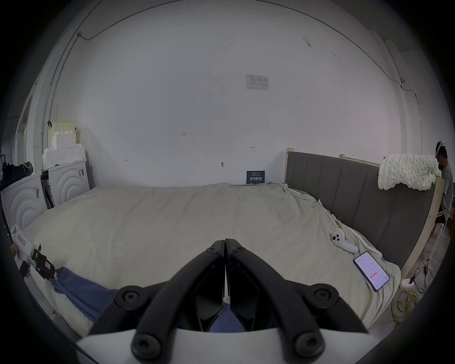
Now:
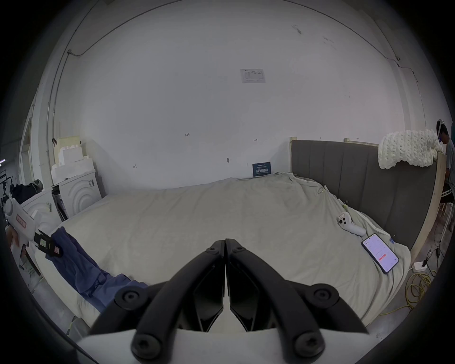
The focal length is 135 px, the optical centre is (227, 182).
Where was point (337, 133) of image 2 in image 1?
[334, 148]
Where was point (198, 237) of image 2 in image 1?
[187, 243]
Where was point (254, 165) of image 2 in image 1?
[248, 172]
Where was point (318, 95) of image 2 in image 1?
[319, 109]
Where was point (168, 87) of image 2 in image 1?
[171, 83]
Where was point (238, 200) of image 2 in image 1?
[230, 207]
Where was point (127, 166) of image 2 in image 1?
[119, 159]
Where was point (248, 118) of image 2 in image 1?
[248, 124]
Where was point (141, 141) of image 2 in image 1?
[136, 135]
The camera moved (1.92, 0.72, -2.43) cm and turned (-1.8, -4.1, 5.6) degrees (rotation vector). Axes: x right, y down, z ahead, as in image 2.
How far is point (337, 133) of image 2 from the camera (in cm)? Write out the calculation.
In image 1: (334, 148)
Lens distortion: too large to triangulate
Estimated depth ≈ 114.0 cm
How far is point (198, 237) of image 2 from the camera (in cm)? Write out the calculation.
In image 1: (187, 243)
Lens distortion: too large to triangulate
Estimated depth ≈ 48.6 cm
